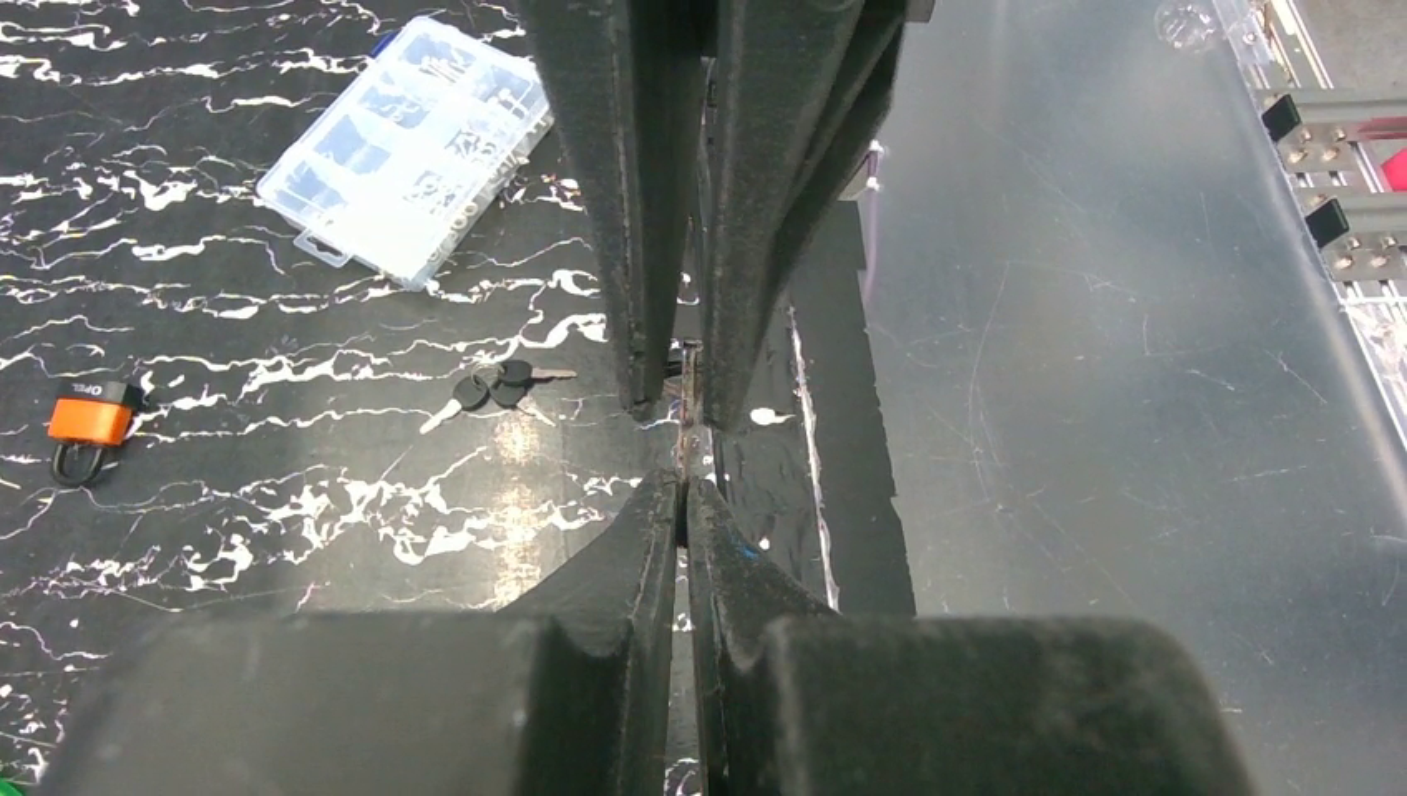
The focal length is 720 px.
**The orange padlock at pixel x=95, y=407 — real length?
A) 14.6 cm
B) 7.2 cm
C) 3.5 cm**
B

